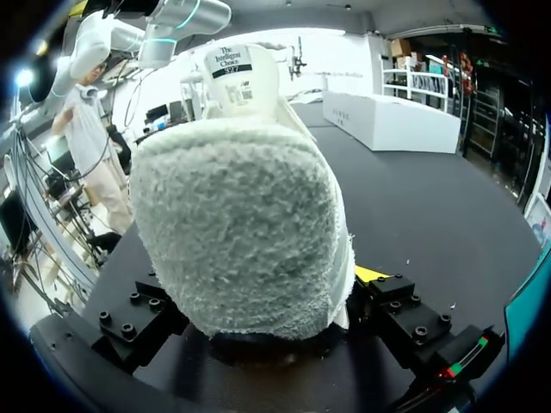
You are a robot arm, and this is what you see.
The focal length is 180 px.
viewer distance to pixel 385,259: 13 centimeters.
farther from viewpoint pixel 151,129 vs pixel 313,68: Pixel 313,68.
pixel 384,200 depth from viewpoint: 19 centimeters.
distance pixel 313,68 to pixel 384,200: 409 centimeters.
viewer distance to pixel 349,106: 37 centimeters.
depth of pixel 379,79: 326 centimeters.
